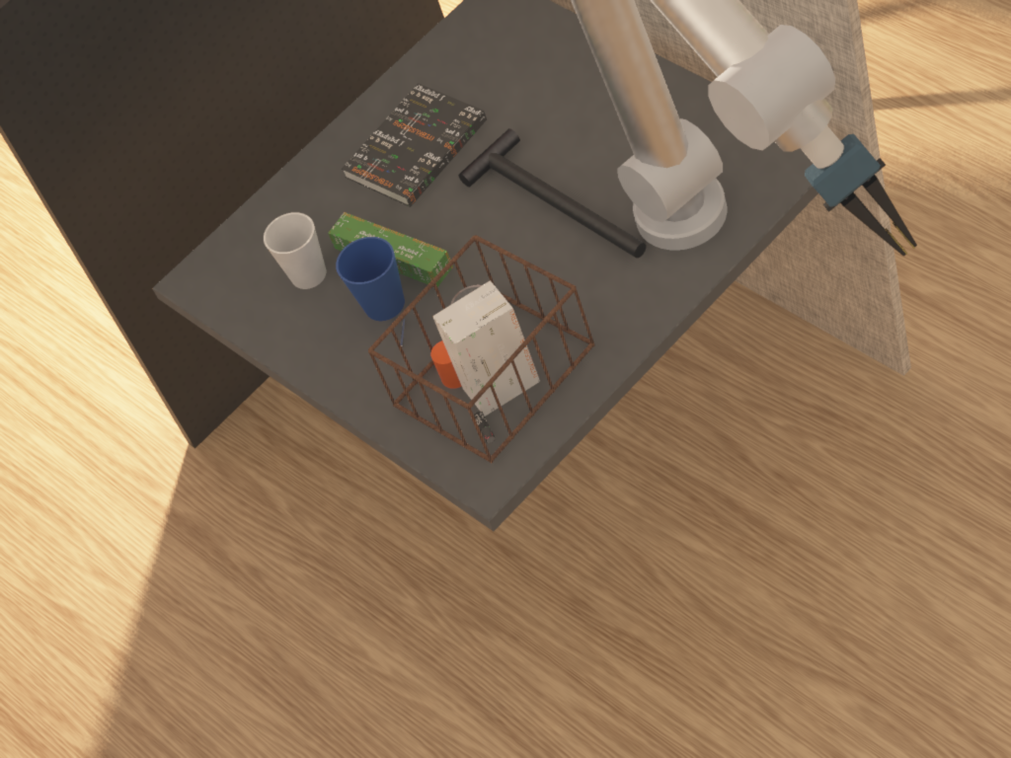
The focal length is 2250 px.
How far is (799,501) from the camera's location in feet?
12.179

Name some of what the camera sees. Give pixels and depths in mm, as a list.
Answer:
- box (405,248): 3358 mm
- battery (484,427): 3160 mm

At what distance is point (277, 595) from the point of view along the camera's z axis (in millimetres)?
3841

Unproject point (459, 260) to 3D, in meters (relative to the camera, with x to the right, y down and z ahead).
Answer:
(-0.069, -0.178, 3.372)

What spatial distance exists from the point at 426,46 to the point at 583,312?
2.339 feet

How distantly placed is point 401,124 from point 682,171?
54.9 centimetres

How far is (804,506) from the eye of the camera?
3.704 metres

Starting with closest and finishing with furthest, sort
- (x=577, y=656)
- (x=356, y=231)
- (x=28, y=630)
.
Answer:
(x=356, y=231) → (x=577, y=656) → (x=28, y=630)

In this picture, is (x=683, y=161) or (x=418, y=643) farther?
(x=418, y=643)

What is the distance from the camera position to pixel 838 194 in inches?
107.83

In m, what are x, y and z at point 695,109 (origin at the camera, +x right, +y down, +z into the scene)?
(0.291, -0.413, 3.442)

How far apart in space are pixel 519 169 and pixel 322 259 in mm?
330

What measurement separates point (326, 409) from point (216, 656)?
717 mm

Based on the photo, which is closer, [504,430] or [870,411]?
[504,430]

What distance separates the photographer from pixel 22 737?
3791 mm

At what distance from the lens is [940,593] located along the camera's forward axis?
139.87 inches

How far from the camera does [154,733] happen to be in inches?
147.06

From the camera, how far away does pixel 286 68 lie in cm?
378.2
